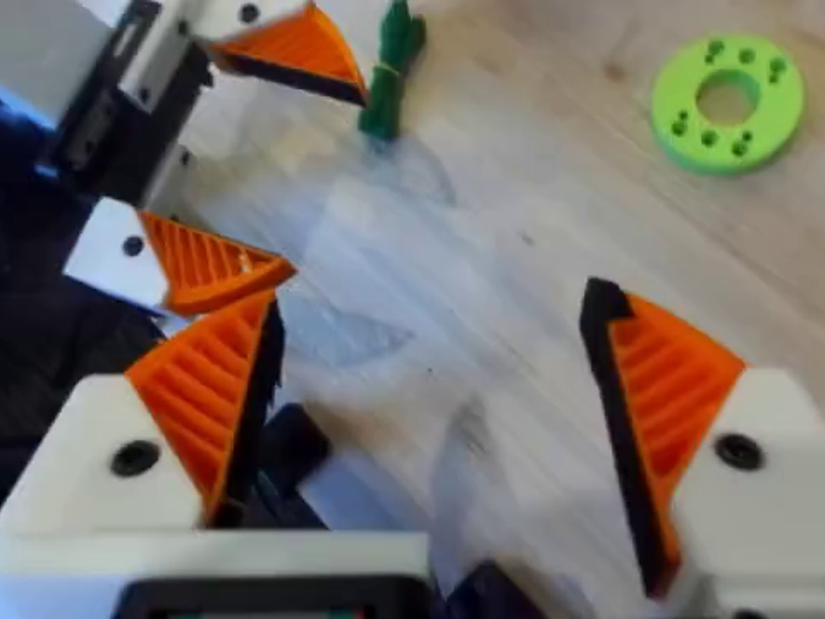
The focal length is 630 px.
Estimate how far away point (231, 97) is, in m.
0.560
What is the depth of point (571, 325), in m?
0.438
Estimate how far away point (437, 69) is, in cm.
51.5
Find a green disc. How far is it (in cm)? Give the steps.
Location: (734, 59)
Edges: (727, 35), (727, 172)
Span in pixels = 172 - 35 = 137 px
Actual span ≈ 9.5 cm
Depth = focal length × actual span / span in pixels = 630 × 9.5 / 137 = 43.7 cm
